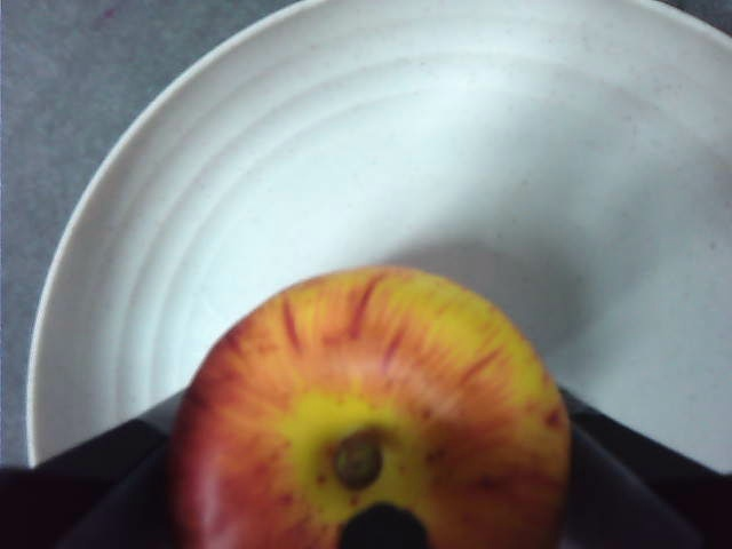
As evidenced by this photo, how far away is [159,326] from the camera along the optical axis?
136 mm

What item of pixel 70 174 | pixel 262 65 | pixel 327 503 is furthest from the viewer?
pixel 70 174

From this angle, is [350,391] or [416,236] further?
[416,236]

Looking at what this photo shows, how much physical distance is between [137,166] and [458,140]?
77 millimetres

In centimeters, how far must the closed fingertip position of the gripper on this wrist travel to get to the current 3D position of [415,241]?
3.6

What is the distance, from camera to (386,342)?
0.079 m

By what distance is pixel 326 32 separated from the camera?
118 millimetres

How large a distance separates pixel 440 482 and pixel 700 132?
0.344 ft

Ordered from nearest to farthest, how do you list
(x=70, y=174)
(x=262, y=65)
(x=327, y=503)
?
(x=327, y=503), (x=262, y=65), (x=70, y=174)

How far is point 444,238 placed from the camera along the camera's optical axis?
0.135 meters

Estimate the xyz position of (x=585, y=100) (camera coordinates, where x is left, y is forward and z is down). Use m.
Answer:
(-0.050, 0.124, -0.042)

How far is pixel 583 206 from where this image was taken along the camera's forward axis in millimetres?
134

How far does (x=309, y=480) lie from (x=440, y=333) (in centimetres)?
2.9

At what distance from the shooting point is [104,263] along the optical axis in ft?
0.417

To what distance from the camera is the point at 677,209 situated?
13.2cm

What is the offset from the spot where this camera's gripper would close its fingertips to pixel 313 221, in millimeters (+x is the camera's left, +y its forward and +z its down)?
(16, 2, -40)

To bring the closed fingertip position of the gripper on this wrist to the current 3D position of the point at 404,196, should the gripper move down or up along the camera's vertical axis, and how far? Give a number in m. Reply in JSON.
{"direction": "up", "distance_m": 0.046}

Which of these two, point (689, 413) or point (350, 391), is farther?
point (689, 413)

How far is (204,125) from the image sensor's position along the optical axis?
0.124 metres

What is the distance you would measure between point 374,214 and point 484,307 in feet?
0.180

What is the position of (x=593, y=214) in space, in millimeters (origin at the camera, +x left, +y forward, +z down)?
(-57, 135, -15)

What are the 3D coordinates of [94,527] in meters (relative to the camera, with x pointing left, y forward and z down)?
(0.039, 0.071, 0.035)

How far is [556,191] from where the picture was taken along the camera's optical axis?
0.439ft

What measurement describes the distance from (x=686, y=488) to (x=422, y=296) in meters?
0.045

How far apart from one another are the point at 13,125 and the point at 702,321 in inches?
7.91

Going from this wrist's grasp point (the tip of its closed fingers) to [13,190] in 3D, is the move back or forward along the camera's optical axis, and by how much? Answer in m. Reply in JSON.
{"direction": "forward", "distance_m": 0.020}

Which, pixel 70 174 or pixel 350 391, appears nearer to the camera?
pixel 350 391
